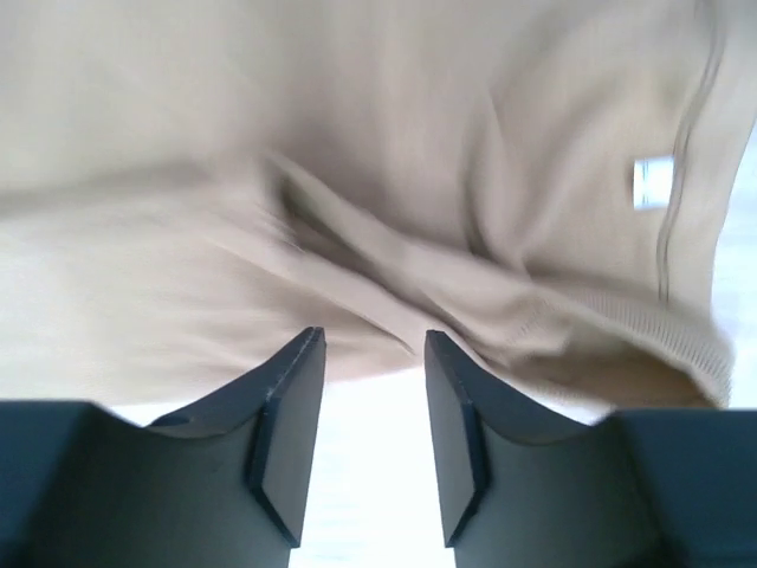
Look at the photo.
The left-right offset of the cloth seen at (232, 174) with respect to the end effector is 5.9 centimeters left.
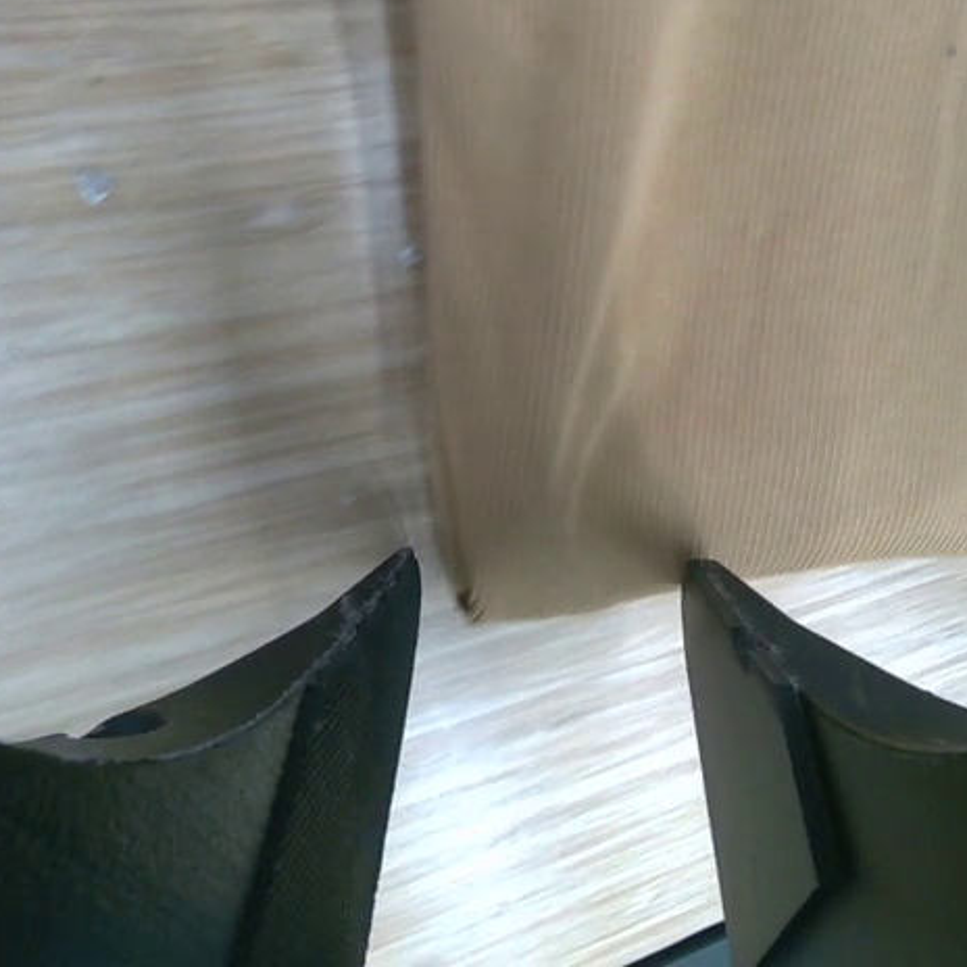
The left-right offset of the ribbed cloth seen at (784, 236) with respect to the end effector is 4.2 centimeters right.
